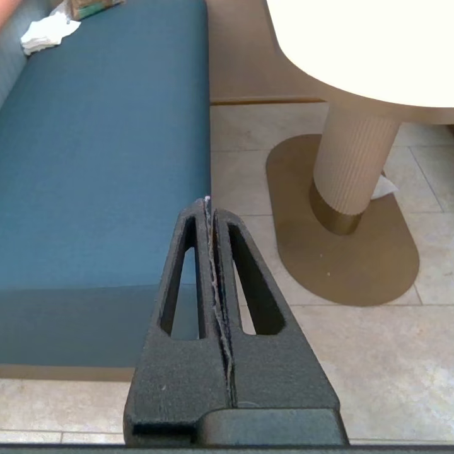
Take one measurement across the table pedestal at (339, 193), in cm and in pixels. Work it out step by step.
Actual size ≈ 48.4 cm
Edges: (328, 116), (355, 305)
Size in the image = √((355 - 328)² + (305 - 116)²) = 191 px
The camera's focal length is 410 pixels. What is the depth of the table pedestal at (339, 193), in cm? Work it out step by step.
Distance = focal length · actual size / size in the image = 410 · 48.4 / 191 = 103.9 cm
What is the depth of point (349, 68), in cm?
42.9
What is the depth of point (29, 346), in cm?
79.2
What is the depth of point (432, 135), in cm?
142.8
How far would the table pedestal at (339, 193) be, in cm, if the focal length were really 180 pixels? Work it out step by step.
Distance = focal length · actual size / size in the image = 180 · 48.4 / 191 = 45.6 cm
